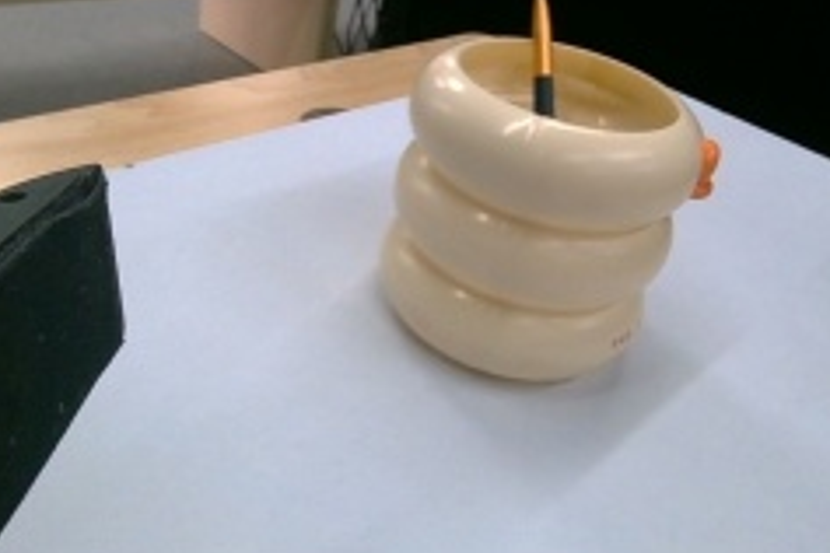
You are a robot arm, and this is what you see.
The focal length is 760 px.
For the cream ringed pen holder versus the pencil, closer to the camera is the cream ringed pen holder.
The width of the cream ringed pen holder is nine centimetres.
